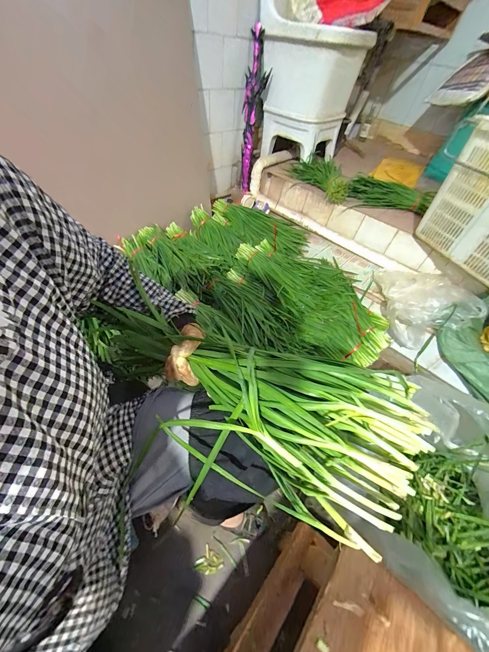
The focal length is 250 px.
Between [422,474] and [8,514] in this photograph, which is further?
[422,474]

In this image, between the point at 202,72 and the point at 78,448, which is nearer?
the point at 78,448

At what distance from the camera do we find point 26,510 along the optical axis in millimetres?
150

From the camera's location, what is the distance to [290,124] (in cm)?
125.7

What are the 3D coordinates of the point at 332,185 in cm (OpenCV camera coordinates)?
(40.0, -64.0, 112.1)

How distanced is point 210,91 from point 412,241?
3.738 ft

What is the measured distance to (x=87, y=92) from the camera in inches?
44.09

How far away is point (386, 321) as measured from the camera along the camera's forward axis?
92.5 cm

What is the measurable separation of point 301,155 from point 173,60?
719 mm

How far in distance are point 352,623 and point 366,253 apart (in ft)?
3.859

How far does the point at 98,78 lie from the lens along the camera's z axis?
1.092 metres

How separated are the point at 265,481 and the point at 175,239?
1.019 m

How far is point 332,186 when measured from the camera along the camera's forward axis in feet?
3.654

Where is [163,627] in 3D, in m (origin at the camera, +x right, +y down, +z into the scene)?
(-0.164, 0.616, 0.501)

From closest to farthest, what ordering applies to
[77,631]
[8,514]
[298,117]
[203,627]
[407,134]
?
1. [8,514]
2. [77,631]
3. [203,627]
4. [298,117]
5. [407,134]

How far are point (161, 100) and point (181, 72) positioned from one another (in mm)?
139

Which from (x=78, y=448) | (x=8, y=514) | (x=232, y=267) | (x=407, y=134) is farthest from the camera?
(x=407, y=134)

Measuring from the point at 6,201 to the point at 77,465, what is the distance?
0.214 meters

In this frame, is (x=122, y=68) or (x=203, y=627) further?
(x=122, y=68)

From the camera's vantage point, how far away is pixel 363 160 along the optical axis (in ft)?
5.557

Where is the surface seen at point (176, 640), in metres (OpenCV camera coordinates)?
(-0.135, 0.625, 0.488)

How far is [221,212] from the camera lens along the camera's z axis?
50.57 inches

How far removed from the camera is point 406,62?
1394 mm
